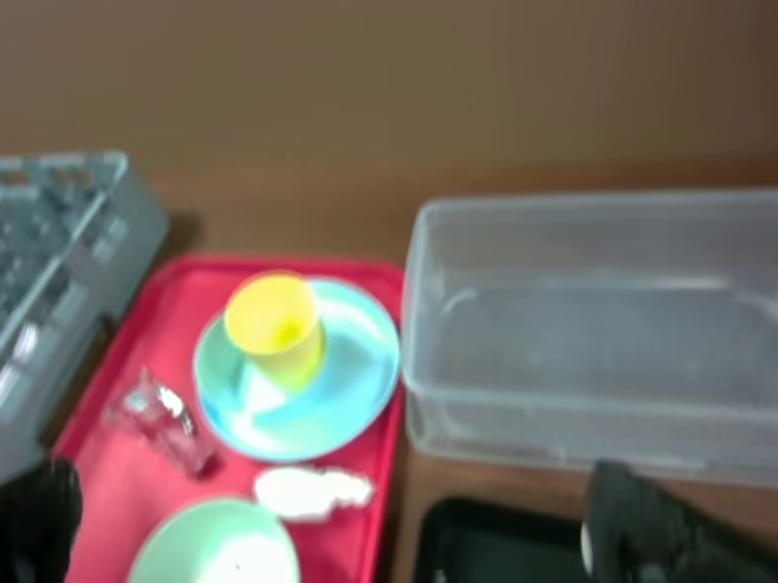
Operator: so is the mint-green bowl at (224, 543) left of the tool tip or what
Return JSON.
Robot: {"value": true}
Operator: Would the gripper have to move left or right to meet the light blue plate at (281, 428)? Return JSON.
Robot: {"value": "left"}
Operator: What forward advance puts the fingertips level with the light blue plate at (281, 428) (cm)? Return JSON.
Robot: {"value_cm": 28.9}
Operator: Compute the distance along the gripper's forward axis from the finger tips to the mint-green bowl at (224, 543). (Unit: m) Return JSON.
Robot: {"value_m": 0.203}
